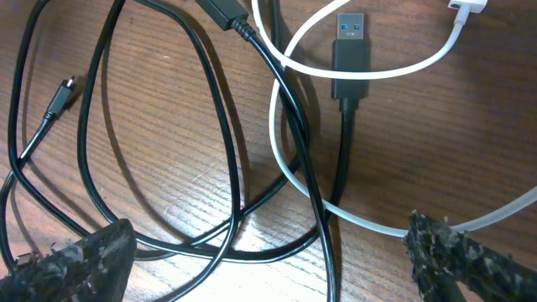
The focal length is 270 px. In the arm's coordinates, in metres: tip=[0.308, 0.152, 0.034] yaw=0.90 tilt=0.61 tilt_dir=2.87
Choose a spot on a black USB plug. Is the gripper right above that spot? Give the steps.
Black USB plug: at (349, 46)
Where the gripper would land: (289, 230)
Gap right in the picture ≈ 0.032 m
Gap up in the picture ≈ 0.087 m
Picture right, in the arm's axes = (cos(yaw), sin(yaw)) = (cos(0.90), sin(0.90)) = (0.622, 0.783)
Picture up, in the arm's axes = (-sin(yaw), cos(yaw)) = (-0.783, 0.622)
Move = gap right * picture right + gap up * picture up = 0.032 * (0.622, 0.783) + 0.087 * (-0.783, 0.622) = (-0.048, 0.079) m
Target = tip + move = (0.308, 0.152) + (-0.048, 0.079) = (0.260, 0.231) m
Distance to move = sqrt((-0.048)^2 + 0.079^2) = 0.092 m
Lined up (within 0.02 m)? 0.092 >= 0.02, so no
